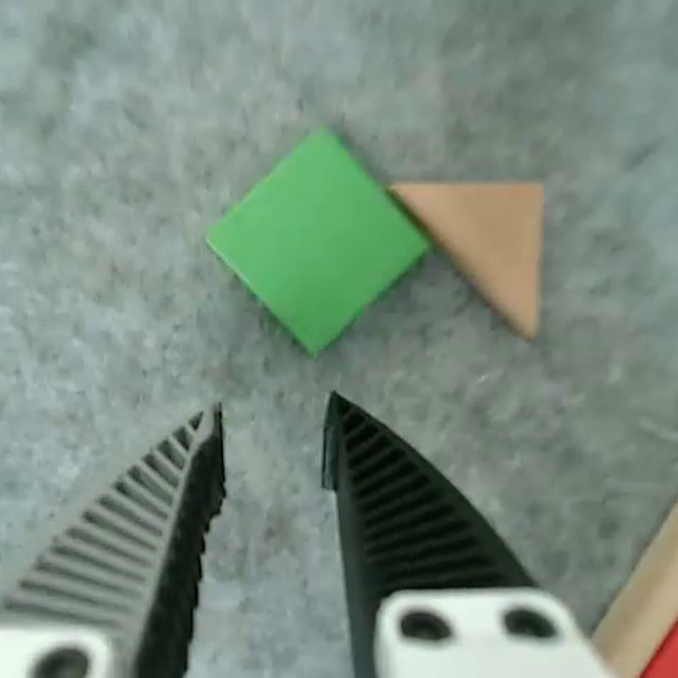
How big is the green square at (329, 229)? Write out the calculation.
True span ≈ 3.4 cm
Edges: (258, 296), (377, 185)
Span in the image = √((377 - 258)² + (296 - 185)²) = 163 px
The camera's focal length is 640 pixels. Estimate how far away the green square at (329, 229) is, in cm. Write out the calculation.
Depth = focal length × true span / span in the image = 640 × 3.4 / 163 = 13.3 cm
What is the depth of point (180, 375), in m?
0.146
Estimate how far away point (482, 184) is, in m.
0.139
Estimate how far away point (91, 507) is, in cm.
9.6
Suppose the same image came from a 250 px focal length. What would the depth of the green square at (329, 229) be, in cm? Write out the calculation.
Depth = focal length × true span / span in the image = 250 × 3.4 / 163 = 5.2 cm
